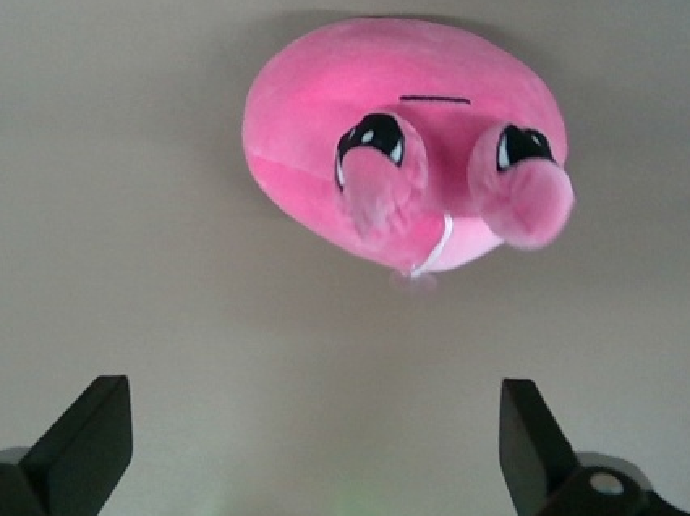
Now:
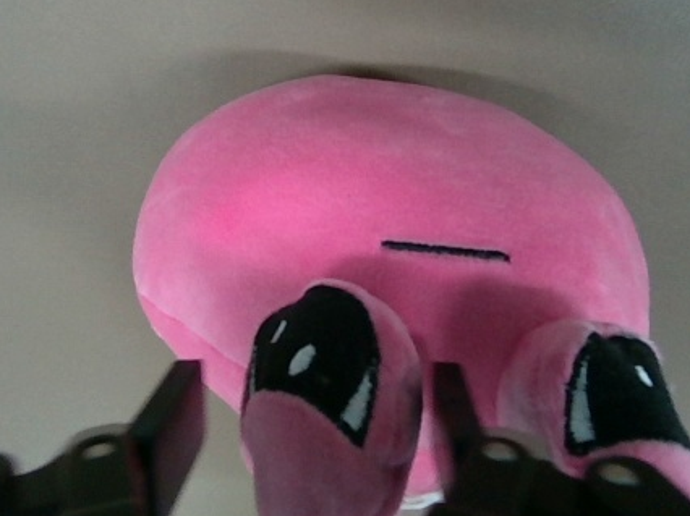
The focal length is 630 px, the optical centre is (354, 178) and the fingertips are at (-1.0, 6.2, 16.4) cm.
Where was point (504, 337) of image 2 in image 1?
[469, 138]
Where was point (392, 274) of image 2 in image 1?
[406, 117]
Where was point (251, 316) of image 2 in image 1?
[329, 150]
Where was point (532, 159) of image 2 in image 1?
[482, 54]
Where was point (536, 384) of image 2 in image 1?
[484, 150]
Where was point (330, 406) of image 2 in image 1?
[384, 151]
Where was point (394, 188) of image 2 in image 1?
[404, 69]
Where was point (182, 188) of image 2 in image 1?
[277, 87]
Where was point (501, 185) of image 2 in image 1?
[464, 65]
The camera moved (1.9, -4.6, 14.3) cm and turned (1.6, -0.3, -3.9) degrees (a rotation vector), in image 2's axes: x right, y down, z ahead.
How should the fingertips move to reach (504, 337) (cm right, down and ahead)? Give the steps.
Same point in image 1: (469, 138)
Lens distortion: small
Without the rotation = (469, 138) rotated by (-1.6, 0.3, 3.9) degrees = (474, 164)
Disparity in y = 164 - 337 = -173 px
Pixels from centre = 164 - 178 = -14 px
Depth = (focal length × move down - pixels from centre × move ahead) / disparity = (630 × (-4.6) - (-14) × 14.3) / (-173) = (-2898 - (-200.2)) / (-173) = -2697.8 / (-173) = 15.6 cm
Right of the camera = (x - centre x) × depth / focal length = (504 - 354) × 15.6 / 630 = 3.7 cm
Down from the camera = (y - centre y) × depth / focal length = (337 - 178) × 15.6 / 630 = 3.9 cm
Offset = (right, down, depth) - fingertips = (3.7, 3.9, 15.6) - (-1.0, 6.2, 16.4) = (4.7, -2.3, -0.8) cm
Would closing now pinch that exact spot? no
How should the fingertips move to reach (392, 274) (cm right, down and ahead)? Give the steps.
Same point in image 1: (406, 117)
Lens distortion: small
Without the rotation = (406, 117) rotated by (-1.6, 0.3, 3.9) degrees = (413, 138)
Disparity in y = 138 - 274 = -136 px
Pixels from centre = 138 - 178 = -40 px
Depth = (focal length × move down - pixels from centre × move ahead) / disparity = (630 × (-4.6) - (-40) × 14.3) / (-136) = (-2898 - (-572)) / (-136) = -2326 / (-136) = 17.1 cm
Right of the camera = (x - centre x) × depth / focal length = (392 - 354) × 17.1 / 630 = 1.0 cm
Down from the camera = (y - centre y) × depth / focal length = (274 - 178) × 17.1 / 630 = 2.6 cm
Offset = (right, down, depth) - fingertips = (1.0, 2.6, 17.1) - (-1.0, 6.2, 16.4) = (2.0, -3.6, 0.7) cm
Would closing now pinch that exact spot? no
